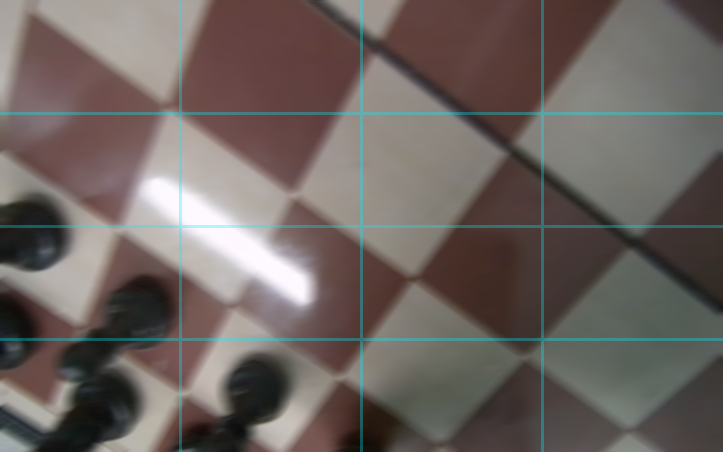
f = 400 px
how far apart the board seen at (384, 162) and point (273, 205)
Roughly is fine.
About 25 millimeters
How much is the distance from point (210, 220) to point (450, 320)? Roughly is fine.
About 58 millimeters
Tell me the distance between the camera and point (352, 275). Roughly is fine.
About 89 millimeters
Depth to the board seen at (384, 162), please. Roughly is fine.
About 82 millimeters
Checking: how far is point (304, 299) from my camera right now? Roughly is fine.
About 92 millimeters
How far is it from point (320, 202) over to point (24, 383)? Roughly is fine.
About 103 millimeters
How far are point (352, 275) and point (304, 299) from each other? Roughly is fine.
About 13 millimeters
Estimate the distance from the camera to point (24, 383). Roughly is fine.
About 110 millimeters
